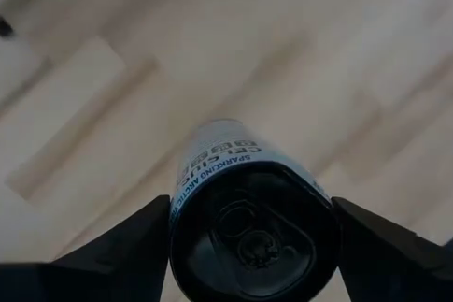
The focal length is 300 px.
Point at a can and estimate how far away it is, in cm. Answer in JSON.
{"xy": [256, 227], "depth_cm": 9.8}
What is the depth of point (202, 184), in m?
0.093
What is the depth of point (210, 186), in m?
0.094
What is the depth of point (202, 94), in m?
0.322
